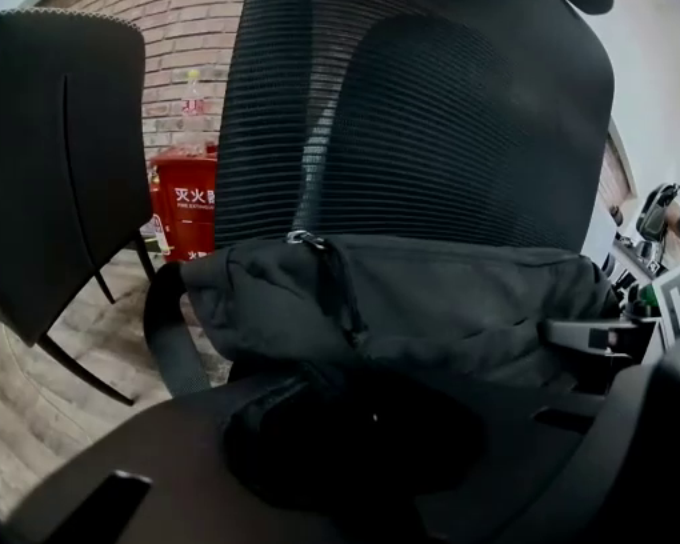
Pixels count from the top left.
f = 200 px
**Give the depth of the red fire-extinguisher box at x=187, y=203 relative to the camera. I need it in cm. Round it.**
53 cm

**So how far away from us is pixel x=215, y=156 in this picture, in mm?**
472 mm

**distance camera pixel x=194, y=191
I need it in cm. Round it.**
51 cm

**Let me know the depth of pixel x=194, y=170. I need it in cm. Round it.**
46 cm

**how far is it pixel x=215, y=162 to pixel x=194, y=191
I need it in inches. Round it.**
5 in

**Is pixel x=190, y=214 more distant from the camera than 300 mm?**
Yes

